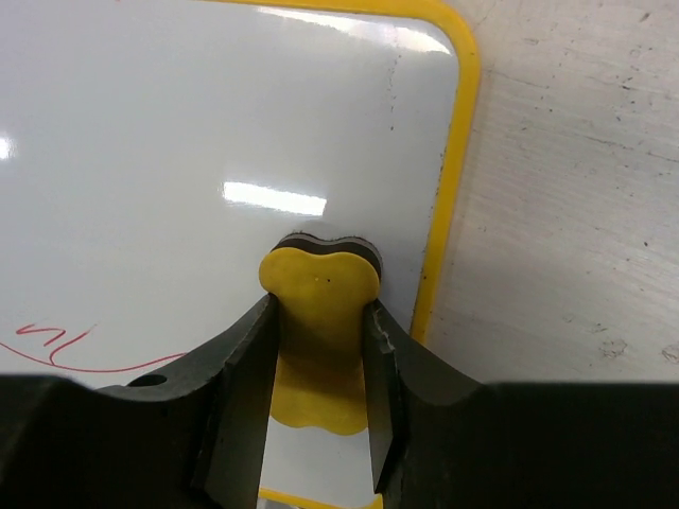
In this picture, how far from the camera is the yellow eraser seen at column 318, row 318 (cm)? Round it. Approx. 14 cm.
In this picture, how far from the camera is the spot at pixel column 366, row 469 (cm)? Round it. Approx. 20 cm.
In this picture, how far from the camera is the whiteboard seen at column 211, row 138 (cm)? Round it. Approx. 15 cm.
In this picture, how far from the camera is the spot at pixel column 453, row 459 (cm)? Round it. Approx. 5 cm.
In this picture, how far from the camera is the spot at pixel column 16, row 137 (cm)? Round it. Approx. 16 cm.
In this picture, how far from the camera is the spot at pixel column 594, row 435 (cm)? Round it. Approx. 3 cm.
